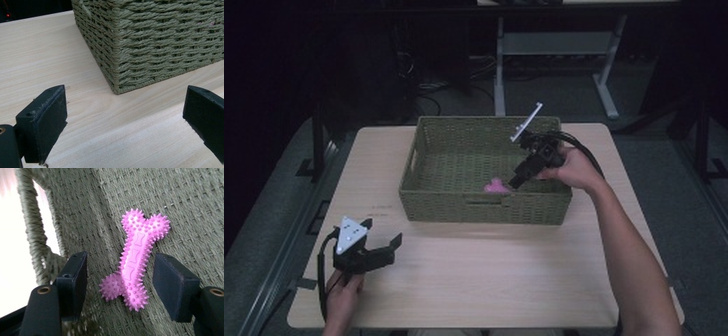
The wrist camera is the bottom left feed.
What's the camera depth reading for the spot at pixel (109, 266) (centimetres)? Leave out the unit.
20.8
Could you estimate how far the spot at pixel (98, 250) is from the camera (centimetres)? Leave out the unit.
21.4
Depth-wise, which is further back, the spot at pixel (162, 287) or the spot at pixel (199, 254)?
spot at pixel (199, 254)
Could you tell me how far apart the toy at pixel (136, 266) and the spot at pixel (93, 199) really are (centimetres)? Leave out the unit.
12.4
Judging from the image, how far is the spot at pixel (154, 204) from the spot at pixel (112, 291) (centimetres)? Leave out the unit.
13.1
